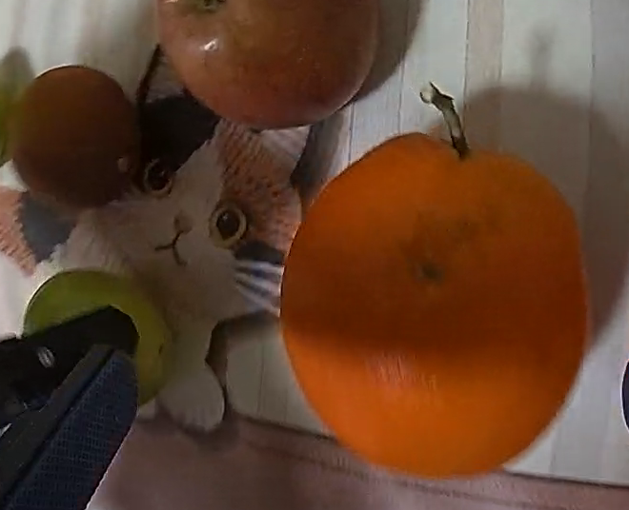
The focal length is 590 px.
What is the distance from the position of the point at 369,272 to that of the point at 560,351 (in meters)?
0.045

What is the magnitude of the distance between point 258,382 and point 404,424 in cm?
10.3

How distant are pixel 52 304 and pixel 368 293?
0.446 feet

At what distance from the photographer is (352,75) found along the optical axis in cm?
16.1

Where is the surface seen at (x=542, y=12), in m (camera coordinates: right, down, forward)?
(0.069, -0.074, 0.160)

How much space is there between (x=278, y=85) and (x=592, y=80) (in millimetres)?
93

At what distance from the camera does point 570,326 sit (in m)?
0.117

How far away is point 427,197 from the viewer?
0.388ft

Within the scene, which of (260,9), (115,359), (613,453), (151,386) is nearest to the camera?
(115,359)

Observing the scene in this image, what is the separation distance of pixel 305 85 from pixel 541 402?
10.0 centimetres

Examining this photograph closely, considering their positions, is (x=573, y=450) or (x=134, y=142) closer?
(x=573, y=450)

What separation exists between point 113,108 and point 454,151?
5.19 inches

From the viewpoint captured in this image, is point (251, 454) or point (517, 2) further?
point (251, 454)

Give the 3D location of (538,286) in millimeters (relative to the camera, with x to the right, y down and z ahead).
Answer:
(45, 7, 113)

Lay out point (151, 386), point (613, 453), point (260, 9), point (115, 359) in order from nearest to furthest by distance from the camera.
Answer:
point (115, 359) → point (260, 9) → point (613, 453) → point (151, 386)

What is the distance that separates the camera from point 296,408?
20.9 cm

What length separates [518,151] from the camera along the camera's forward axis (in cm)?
16.8

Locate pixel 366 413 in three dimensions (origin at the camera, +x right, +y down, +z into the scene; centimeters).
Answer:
(1.1, 3.5, 12.4)

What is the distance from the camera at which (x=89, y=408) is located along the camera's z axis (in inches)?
3.92

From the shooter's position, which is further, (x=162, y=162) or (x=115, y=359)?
(x=162, y=162)

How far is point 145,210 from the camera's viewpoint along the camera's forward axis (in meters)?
0.232

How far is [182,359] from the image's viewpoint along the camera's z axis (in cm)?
22.9

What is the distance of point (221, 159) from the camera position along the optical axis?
0.214m
